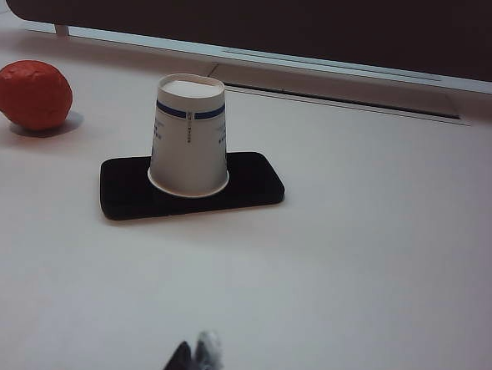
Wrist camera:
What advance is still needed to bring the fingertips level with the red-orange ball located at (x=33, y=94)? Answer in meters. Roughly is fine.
0.32 meters
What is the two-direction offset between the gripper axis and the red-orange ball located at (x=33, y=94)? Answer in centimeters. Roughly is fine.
Left 20 centimeters, down 3 centimeters
